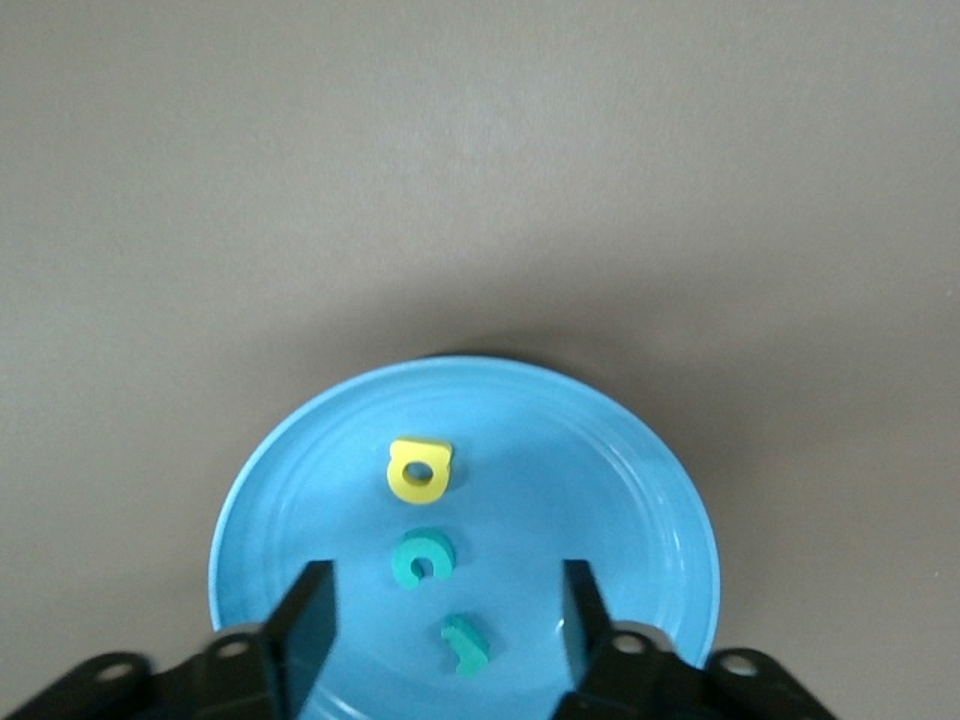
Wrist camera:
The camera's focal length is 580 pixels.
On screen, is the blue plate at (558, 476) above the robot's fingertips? Yes
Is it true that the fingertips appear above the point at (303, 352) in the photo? No
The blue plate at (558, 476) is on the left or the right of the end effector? Right
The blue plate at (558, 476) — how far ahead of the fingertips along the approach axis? Approx. 6.9 cm
